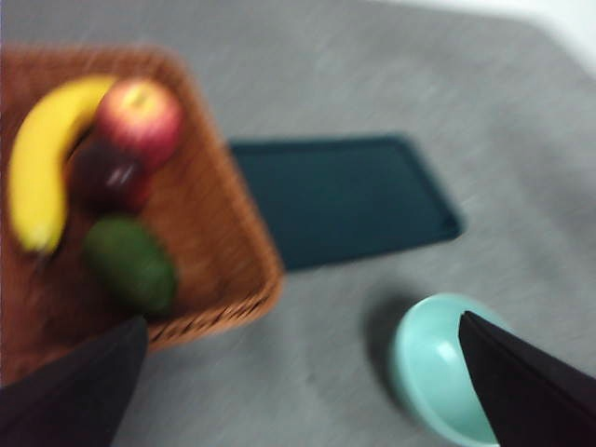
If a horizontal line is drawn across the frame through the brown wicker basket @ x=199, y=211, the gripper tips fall below it.
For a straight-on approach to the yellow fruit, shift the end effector 19.9 cm to the left and 3.3 cm up.
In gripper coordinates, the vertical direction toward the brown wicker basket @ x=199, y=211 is down.
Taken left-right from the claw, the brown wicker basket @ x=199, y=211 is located 9.5 cm to the left.
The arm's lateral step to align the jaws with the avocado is 12.4 cm to the left.
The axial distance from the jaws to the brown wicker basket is 25.0 cm.
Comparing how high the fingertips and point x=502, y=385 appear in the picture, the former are higher.
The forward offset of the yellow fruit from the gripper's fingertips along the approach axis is 25.2 cm.
